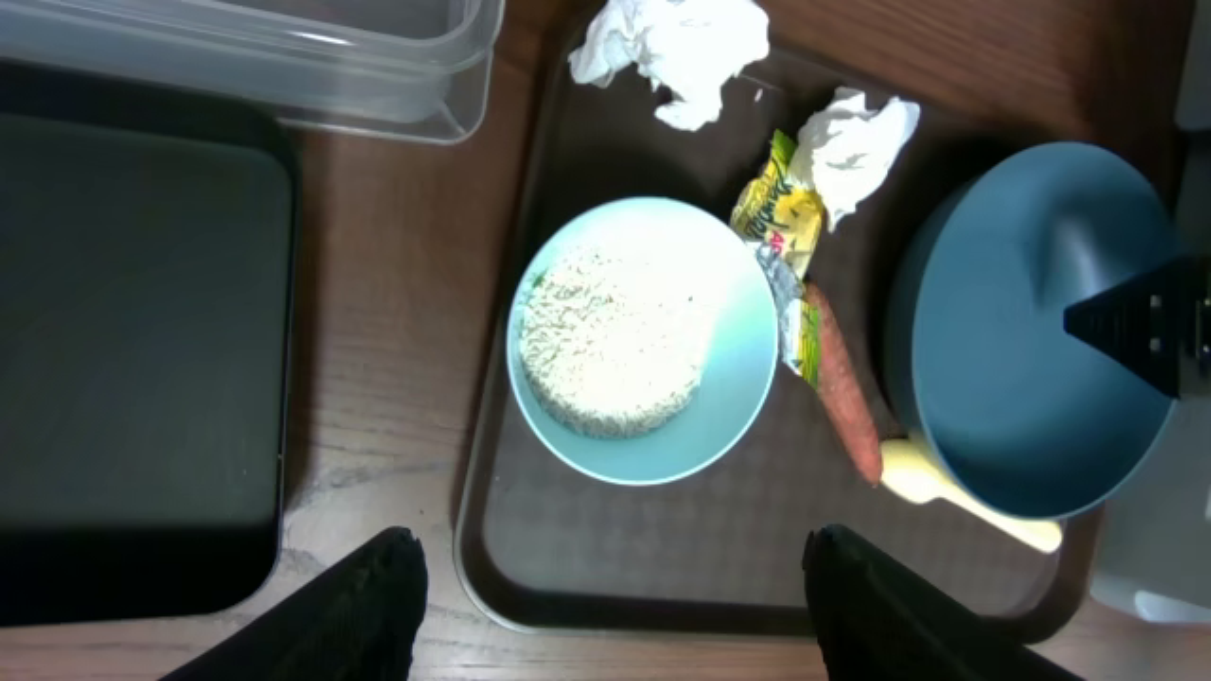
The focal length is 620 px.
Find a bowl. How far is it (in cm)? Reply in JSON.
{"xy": [670, 453], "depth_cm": 27.7}
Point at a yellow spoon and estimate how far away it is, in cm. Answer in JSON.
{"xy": [914, 479], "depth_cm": 34.7}
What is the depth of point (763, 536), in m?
0.33
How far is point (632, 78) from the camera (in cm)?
29.0
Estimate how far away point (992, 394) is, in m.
0.37
